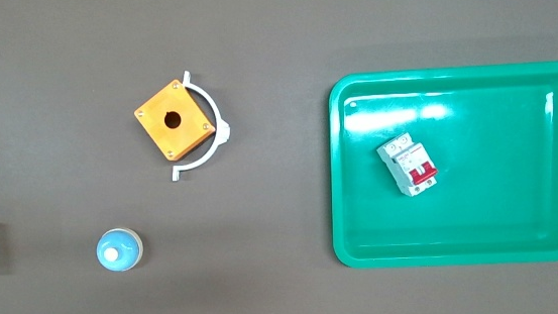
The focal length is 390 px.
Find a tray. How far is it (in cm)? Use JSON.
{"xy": [492, 124], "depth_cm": 53.4}
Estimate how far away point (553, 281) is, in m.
0.556
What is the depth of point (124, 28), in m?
0.547
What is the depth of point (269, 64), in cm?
54.2
